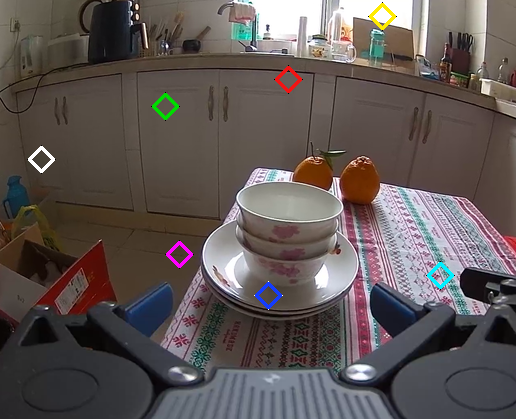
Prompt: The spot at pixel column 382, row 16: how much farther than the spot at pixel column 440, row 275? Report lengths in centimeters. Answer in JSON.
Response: {"result_cm": 100}

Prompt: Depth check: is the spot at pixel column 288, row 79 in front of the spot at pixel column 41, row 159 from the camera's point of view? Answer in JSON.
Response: {"result": true}

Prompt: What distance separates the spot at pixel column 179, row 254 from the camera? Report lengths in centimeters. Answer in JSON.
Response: {"result_cm": 134}

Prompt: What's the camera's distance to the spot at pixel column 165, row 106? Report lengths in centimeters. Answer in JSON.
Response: {"result_cm": 121}

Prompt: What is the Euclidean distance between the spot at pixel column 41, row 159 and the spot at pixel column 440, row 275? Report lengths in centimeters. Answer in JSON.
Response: {"result_cm": 187}

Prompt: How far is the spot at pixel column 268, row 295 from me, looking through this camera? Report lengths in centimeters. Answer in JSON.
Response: {"result_cm": 31}

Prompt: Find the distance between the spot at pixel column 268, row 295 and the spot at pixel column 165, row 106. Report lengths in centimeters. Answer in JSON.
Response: {"result_cm": 112}

